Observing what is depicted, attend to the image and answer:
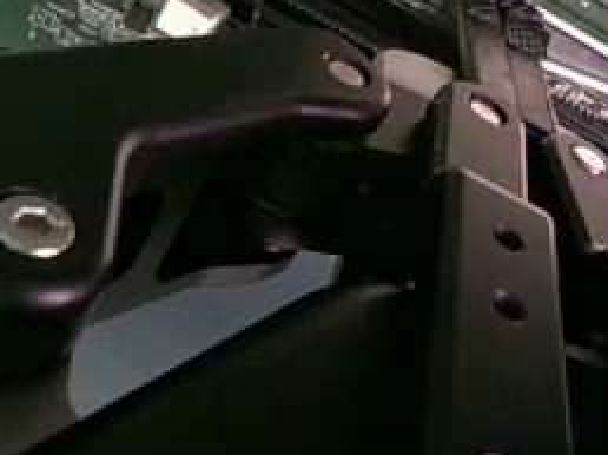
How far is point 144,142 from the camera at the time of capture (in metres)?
0.09

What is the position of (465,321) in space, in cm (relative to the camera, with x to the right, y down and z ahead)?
(1.4, 0.8, 8.0)

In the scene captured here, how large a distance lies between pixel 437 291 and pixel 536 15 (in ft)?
0.27

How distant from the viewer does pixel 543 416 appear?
0.241 ft

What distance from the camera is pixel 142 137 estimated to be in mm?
87

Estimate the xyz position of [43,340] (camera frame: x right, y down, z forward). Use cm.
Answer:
(-1.9, 0.8, 7.3)

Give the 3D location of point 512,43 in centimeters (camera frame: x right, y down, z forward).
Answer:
(3.3, -2.9, 14.4)

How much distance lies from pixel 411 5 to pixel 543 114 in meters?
0.04

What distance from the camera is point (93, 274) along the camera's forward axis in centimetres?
7.3

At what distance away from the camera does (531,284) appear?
88 mm

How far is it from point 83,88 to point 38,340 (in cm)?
2.7

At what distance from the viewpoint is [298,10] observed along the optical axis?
6.21 inches

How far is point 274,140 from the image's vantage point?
0.10 meters

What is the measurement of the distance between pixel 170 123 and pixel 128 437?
32 millimetres

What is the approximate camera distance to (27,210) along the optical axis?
0.07 metres

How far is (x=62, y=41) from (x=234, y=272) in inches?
3.31

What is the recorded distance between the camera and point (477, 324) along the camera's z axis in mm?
80
